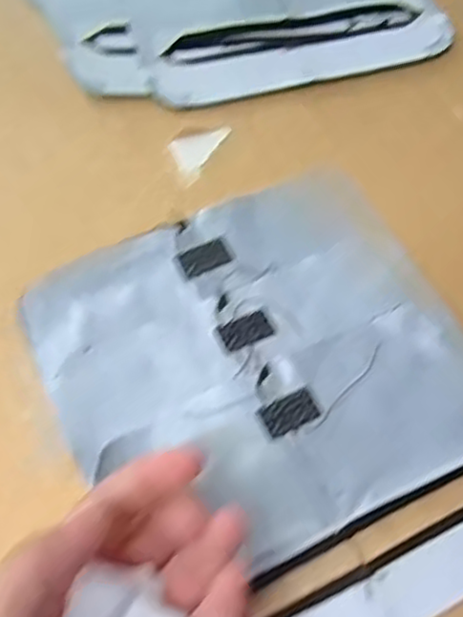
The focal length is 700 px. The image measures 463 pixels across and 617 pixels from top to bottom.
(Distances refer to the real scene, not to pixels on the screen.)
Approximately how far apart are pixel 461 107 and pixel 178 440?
0.26 m

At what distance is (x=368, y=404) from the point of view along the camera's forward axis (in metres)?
0.34

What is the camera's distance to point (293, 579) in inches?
12.32

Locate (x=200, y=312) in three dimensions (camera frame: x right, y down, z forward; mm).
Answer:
(-16, 2, 360)

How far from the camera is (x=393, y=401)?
1.131ft

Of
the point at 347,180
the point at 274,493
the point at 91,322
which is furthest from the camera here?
the point at 347,180

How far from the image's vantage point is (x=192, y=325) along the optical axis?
0.36 meters

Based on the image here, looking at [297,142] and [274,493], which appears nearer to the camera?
[274,493]

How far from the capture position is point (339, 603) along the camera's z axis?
0.31 metres

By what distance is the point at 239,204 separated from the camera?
38.7 centimetres

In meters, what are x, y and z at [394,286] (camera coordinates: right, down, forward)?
(0.086, -0.012, 0.366)

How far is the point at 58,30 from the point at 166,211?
13.9 centimetres

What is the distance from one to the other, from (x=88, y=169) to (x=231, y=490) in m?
0.19

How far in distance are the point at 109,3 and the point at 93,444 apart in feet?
0.89

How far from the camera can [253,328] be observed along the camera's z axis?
35.6cm

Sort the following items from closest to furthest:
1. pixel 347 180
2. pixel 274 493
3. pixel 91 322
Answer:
pixel 274 493
pixel 91 322
pixel 347 180

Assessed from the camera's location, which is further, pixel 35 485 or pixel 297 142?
pixel 297 142

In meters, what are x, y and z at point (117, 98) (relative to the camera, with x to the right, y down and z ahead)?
(-0.067, -0.124, 0.410)

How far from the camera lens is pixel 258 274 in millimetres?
370

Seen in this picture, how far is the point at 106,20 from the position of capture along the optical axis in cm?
42.3

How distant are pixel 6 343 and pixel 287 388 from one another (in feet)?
0.47

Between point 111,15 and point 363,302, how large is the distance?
23.5 cm

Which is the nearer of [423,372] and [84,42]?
[423,372]
